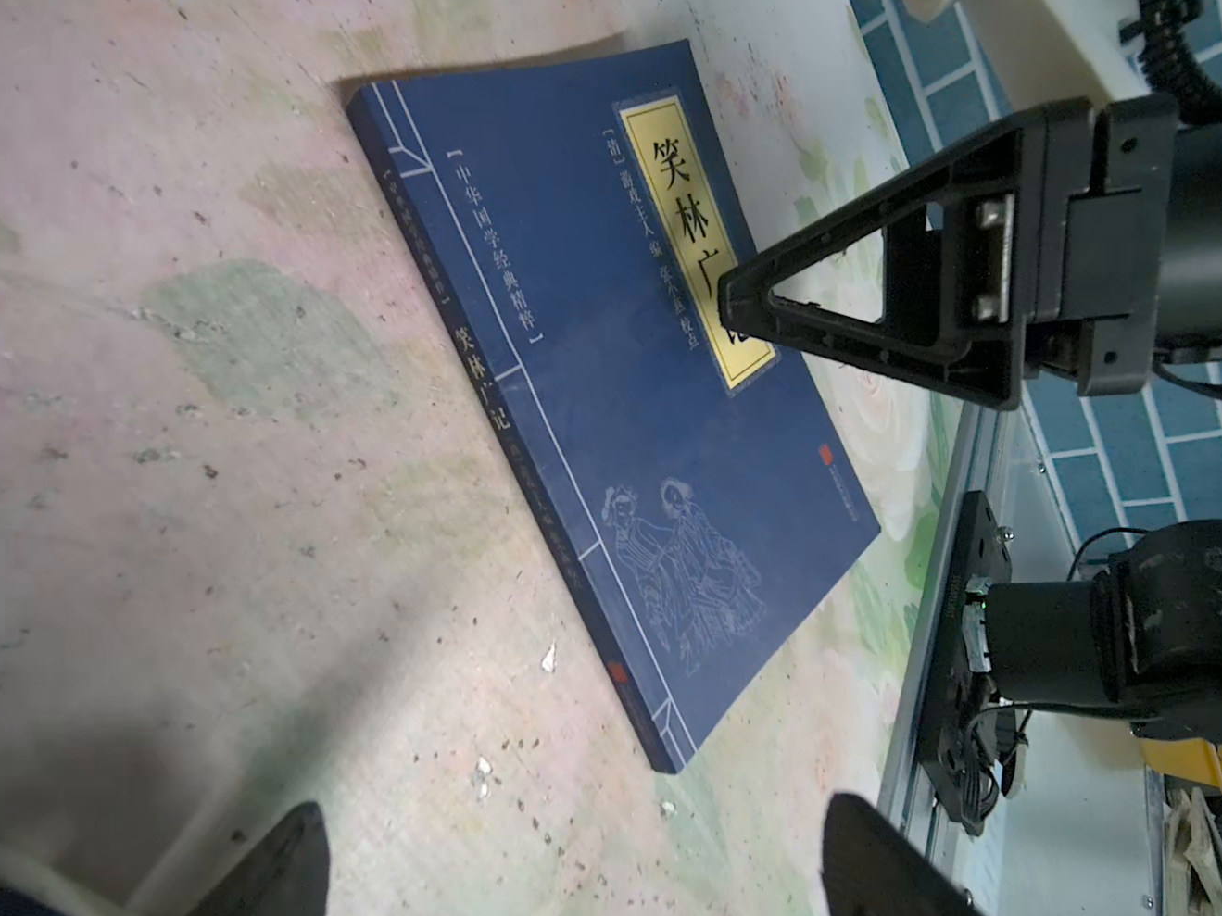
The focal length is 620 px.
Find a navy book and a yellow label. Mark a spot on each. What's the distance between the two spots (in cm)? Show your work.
Navy book: pixel (551, 175), depth ≈ 18.1 cm
Yellow label: pixel (656, 125), depth ≈ 21.6 cm
Difference in the image plane ≈ 4.7 cm
Depth difference = 21.6 − 18.1 = 3.5 cm
Straight-line distance = √(difference in the image plane² + depth difference²) = √(4.7² + 3.5²) = 5.9 cm
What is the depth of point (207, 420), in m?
0.119
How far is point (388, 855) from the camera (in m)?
0.129
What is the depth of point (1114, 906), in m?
0.533
